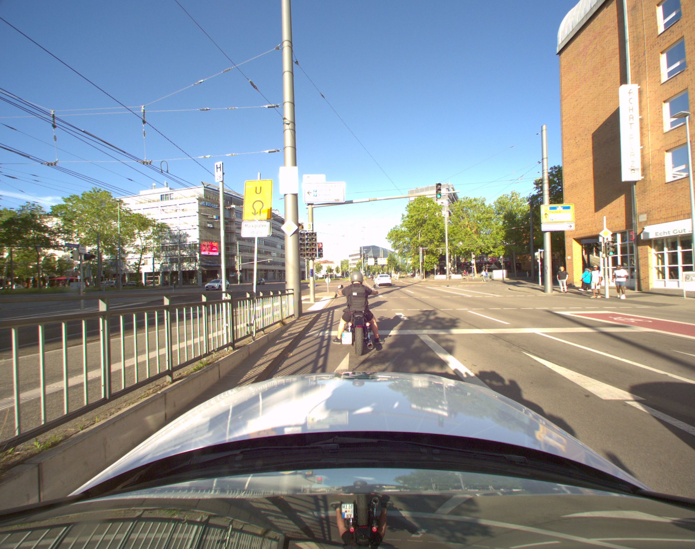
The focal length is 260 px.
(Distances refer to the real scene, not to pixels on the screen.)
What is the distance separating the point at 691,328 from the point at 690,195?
10.3 metres

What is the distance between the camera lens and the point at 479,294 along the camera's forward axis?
17929mm

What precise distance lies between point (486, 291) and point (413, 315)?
14.1 meters

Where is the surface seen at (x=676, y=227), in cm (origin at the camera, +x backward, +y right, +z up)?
(-1377, 1716, 237)

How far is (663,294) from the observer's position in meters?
13.5

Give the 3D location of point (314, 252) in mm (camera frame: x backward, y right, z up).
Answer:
(-13921, -2039, 1086)

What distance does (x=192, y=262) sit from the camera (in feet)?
214

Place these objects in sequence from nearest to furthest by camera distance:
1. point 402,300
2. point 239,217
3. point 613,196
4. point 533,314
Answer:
1. point 239,217
2. point 533,314
3. point 402,300
4. point 613,196

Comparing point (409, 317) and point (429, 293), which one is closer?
point (409, 317)

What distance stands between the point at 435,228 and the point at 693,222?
158 feet

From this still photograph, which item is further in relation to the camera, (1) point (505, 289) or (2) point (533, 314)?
(1) point (505, 289)

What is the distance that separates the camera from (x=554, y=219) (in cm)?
1789

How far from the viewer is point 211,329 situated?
11.8 ft

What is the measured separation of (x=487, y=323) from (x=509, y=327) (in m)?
0.68

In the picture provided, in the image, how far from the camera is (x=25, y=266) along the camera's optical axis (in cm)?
6535

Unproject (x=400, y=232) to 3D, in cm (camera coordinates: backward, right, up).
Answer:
(-6110, 1129, 949)

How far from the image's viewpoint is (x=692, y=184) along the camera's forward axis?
13.3 meters

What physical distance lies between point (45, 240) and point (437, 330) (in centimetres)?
5833

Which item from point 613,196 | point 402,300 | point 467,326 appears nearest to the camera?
point 467,326

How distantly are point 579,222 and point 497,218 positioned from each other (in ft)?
164

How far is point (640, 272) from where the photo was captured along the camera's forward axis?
15918 mm

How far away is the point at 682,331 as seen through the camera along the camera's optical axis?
21.2ft

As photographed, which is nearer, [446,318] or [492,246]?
[446,318]
